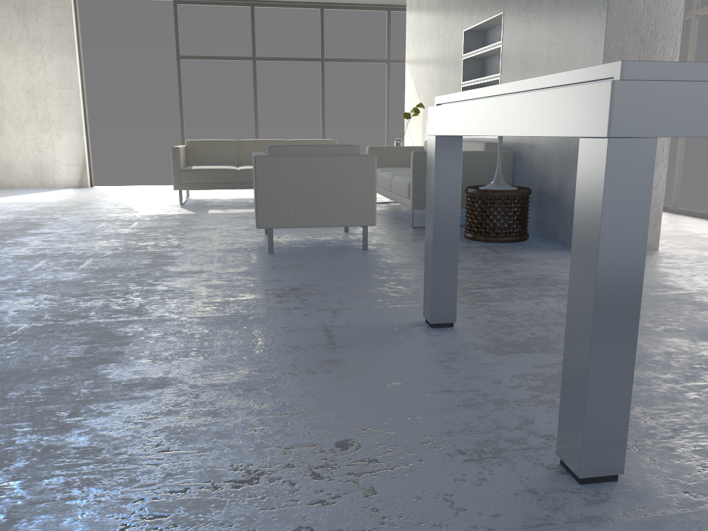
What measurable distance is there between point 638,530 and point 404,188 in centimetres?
384

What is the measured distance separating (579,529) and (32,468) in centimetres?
115

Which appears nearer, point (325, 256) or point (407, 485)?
point (407, 485)

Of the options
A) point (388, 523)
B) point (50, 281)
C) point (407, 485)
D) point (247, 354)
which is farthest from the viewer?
point (50, 281)

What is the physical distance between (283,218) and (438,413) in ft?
7.62

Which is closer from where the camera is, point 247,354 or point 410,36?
point 247,354

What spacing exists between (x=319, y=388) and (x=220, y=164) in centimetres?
552

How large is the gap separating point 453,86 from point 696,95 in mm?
5220

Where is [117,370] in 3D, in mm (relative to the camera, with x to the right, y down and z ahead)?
(-740, 328, 1921)

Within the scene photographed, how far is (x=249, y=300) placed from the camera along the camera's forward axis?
2.72m

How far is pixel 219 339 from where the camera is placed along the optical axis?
220 centimetres

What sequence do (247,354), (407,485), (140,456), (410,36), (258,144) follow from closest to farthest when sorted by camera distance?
(407,485) < (140,456) < (247,354) < (258,144) < (410,36)

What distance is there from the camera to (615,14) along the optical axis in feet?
11.5

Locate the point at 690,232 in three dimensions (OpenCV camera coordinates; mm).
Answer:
(2500, -244, 4557)

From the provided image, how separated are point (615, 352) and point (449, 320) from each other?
1109 millimetres

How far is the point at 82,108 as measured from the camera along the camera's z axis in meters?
8.23

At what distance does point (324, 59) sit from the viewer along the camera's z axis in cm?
872

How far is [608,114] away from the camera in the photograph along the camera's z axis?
113 cm

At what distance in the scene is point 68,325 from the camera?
2362mm

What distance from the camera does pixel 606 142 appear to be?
1140 mm

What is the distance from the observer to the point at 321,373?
190cm

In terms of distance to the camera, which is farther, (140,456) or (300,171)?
(300,171)

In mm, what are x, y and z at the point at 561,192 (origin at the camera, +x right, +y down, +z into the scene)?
(1384, -486, 4085)
